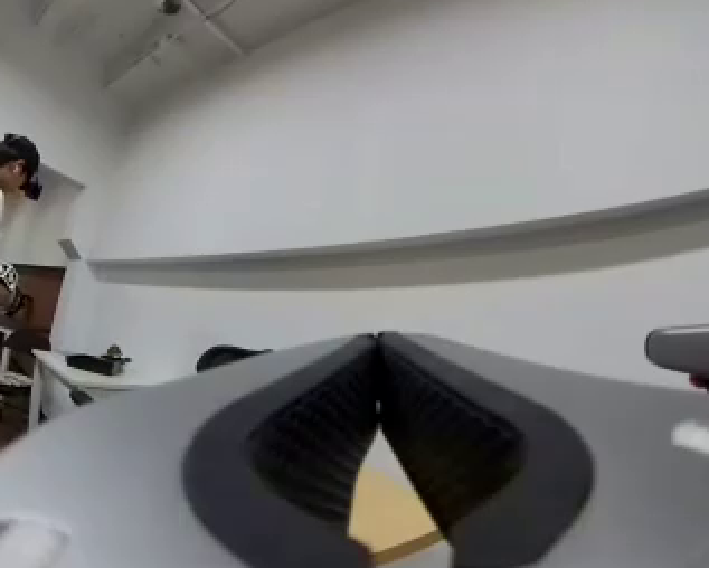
Does the camera see the spot at pixel (376, 182) at a greater distance than the spot at pixel (213, 43)?
Options: No | Yes
=> No
Camera-to-spot at pixel (414, 309) range?
Options: 4.2 feet | 2.4 feet
=> 4.2 feet
what is distance between the spot at pixel (376, 182) and the spot at pixel (271, 86)
Options: 10.8 feet | 3.7 feet | 6.3 feet
=> 3.7 feet
From where this photo was taken, how far away is the spot at pixel (271, 86)?
Options: 11.6 feet | 5.8 feet | 2.9 feet | 1.5 feet
=> 5.8 feet
